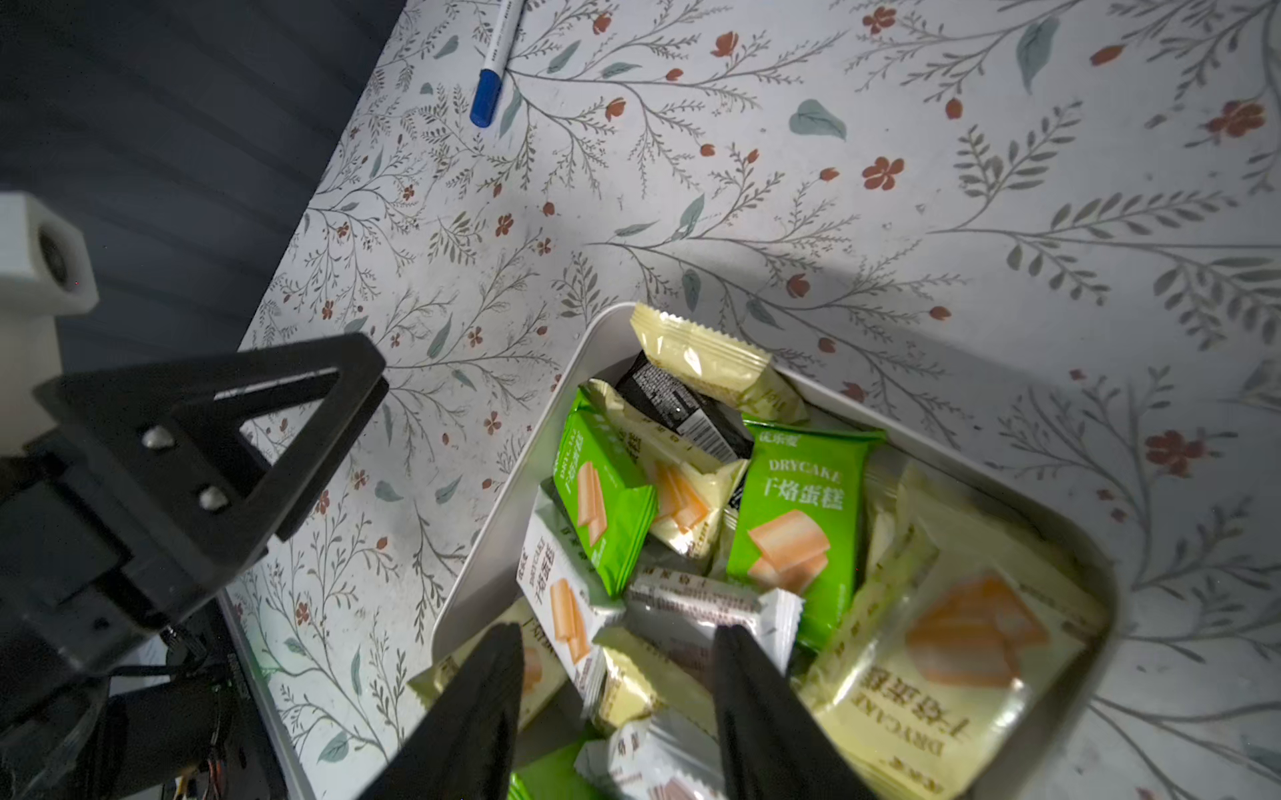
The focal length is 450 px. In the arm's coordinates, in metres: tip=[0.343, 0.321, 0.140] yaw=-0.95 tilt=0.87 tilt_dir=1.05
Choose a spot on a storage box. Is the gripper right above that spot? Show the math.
Storage box: pixel (500, 547)
Where the gripper would land: (722, 602)
Offset right in the image ≈ -0.110 m
Offset up in the image ≈ 0.017 m
Image right, in the arm's axes = (cos(yaw), sin(yaw)) = (cos(-0.95), sin(-0.95)) = (0.582, -0.813)
Image up, in the arm's axes = (-sin(yaw), cos(yaw)) = (0.813, 0.582)
Move = offset right × image right + offset up × image up = -0.110 × (0.582, -0.813) + 0.017 × (0.813, 0.582) = (-0.050, 0.099) m
Goal = tip + move = (0.343, 0.321) + (-0.050, 0.099) = (0.293, 0.420) m
Distance to move = √((-0.050)² + 0.099²) = 0.111 m
Lined up (within 0.02 m)? 0.111 ≥ 0.02, so no
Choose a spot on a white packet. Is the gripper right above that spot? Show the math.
White packet: pixel (708, 609)
Where the gripper would land: (722, 602)
Offset right in the image ≈ -0.005 m
Offset up in the image ≈ -0.002 m
Image right, in the arm's axes = (cos(yaw), sin(yaw)) = (cos(-0.95), sin(-0.95)) = (0.582, -0.813)
Image up, in the arm's axes = (-sin(yaw), cos(yaw)) = (0.813, 0.582)
Move = offset right × image right + offset up × image up = -0.005 × (0.582, -0.813) + (-0.002) × (0.813, 0.582) = (-0.005, 0.003) m
Goal = tip + move = (0.343, 0.321) + (-0.005, 0.003) = (0.338, 0.324) m
Distance to move = √((-0.005)² + 0.003²) = 0.006 m
Lined up (within 0.02 m)? 0.006 < 0.02, so yes
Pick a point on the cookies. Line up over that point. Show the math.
Cookies: pixel (796, 505)
Where the gripper would land: (722, 602)
Offset right in the image ≈ 0.029 m
Offset up in the image ≈ 0.033 m
Image right, in the arm's axes = (cos(yaw), sin(yaw)) = (cos(-0.95), sin(-0.95)) = (0.582, -0.813)
Image up, in the arm's axes = (-sin(yaw), cos(yaw)) = (0.813, 0.582)
Move = offset right × image right + offset up × image up = 0.029 × (0.582, -0.813) + 0.033 × (0.813, 0.582) = (0.044, -0.004) m
Goal = tip + move = (0.343, 0.321) + (0.044, -0.004) = (0.387, 0.317) m
Distance to move = √(0.044² + (-0.004)²) = 0.044 m
Lined up already (within 0.02 m)? 0.044 ≥ 0.02, so no
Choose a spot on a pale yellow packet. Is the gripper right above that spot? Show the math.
Pale yellow packet: pixel (700, 353)
Where the gripper would land: (722, 602)
Offset right in the image ≈ 0.007 m, ignoring height (the point only appears left of the landing spot because of the viewpoint)
Offset up in the image ≈ 0.077 m
Image right, in the arm's axes = (cos(yaw), sin(yaw)) = (cos(-0.95), sin(-0.95)) = (0.582, -0.813)
Image up, in the arm's axes = (-sin(yaw), cos(yaw)) = (0.813, 0.582)
Move = offset right × image right + offset up × image up = 0.007 × (0.582, -0.813) + 0.077 × (0.813, 0.582) = (0.067, 0.039) m
Goal = tip + move = (0.343, 0.321) + (0.067, 0.039) = (0.410, 0.360) m
Distance to move = √(0.067² + 0.039²) = 0.078 m
Lined up (within 0.02 m)? 0.078 ≥ 0.02, so no
